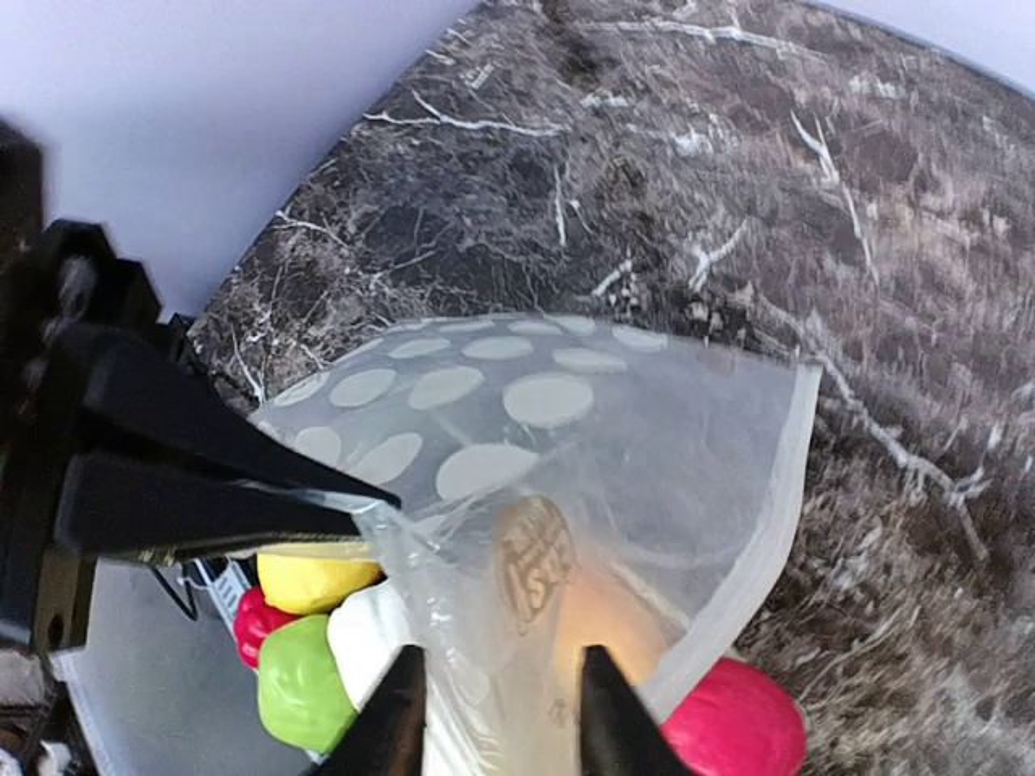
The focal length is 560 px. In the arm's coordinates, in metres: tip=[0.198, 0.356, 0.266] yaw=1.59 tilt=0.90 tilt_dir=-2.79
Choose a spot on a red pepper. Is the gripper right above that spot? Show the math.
Red pepper: at (256, 621)
Spot straight below the gripper: (664, 620)
Error right in the picture ≈ -0.219 m
Error up in the picture ≈ -0.005 m
Picture right, in the arm's axes = (cos(yaw), sin(yaw)) = (cos(1.59), sin(1.59)) = (-0.019, 1.000)
Picture up, in the arm's axes = (-sin(yaw), cos(yaw)) = (-1.000, -0.019)
Move = error right · picture right + error up · picture up = -0.219 · (-0.019, 1.000) + (-0.005) · (-1.000, -0.019) = (0.009, -0.219) m
New position = tip + move = (0.198, 0.356) + (0.009, -0.219) = (0.207, 0.137) m
Length of the move = √(0.009² + (-0.219)²) = 0.219 m
Lined up (within 0.02 m)? 0.219 ≥ 0.02, so no
